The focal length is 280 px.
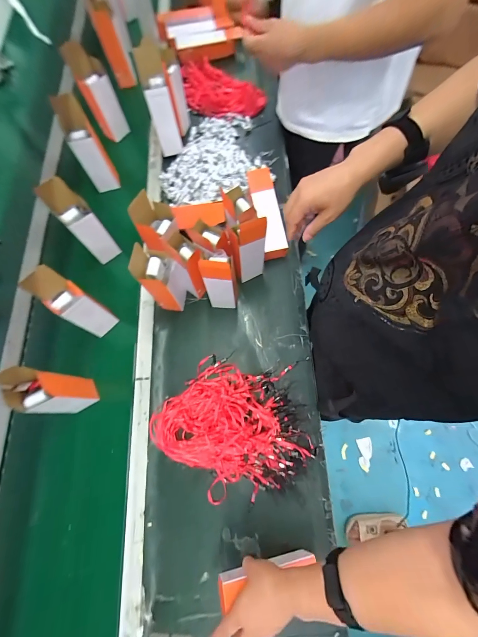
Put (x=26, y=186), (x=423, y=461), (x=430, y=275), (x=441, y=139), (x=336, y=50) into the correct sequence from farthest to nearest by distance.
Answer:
1. (x=26, y=186)
2. (x=423, y=461)
3. (x=336, y=50)
4. (x=441, y=139)
5. (x=430, y=275)

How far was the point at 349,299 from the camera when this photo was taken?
38.7cm

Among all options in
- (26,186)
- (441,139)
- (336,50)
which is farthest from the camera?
(26,186)

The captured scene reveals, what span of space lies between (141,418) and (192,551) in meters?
0.30

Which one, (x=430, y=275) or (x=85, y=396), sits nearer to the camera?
(x=430, y=275)

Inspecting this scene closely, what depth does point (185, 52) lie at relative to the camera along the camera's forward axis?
99.2 cm

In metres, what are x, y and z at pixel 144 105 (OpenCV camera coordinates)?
(-0.335, -0.755, 0.980)

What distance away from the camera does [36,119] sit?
1319 mm

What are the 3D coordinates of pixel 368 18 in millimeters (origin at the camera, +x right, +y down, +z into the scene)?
(246, -571, 526)

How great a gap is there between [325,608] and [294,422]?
31.6 cm

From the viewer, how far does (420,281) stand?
298mm

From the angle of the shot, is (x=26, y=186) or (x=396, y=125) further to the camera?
(x=26, y=186)

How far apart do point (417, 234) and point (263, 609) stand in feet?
1.84

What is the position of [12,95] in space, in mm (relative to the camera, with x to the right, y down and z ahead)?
(-946, -932, 1156)

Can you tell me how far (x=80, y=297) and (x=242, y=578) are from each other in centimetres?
61.1

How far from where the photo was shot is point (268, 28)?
0.57 meters

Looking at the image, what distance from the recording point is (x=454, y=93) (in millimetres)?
362

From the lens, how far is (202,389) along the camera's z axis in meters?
0.67

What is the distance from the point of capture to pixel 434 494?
4.162 ft

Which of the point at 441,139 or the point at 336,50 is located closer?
the point at 441,139

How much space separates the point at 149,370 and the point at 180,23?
121.3cm

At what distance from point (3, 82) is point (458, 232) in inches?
66.27

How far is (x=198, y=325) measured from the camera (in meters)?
0.74
